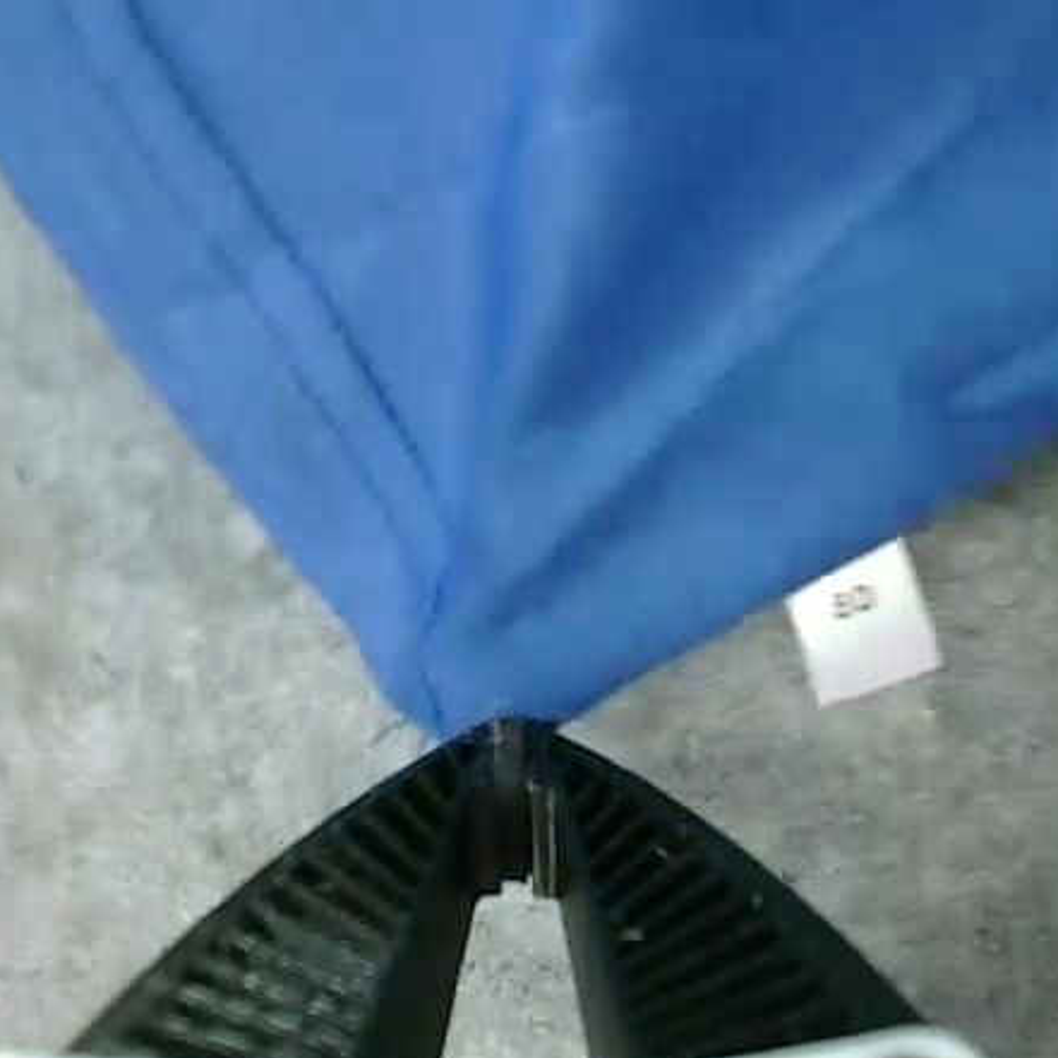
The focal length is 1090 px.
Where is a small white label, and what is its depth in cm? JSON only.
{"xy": [864, 622], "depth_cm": 14.5}
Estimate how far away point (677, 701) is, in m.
0.150
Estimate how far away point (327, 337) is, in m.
0.132
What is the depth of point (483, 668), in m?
0.139
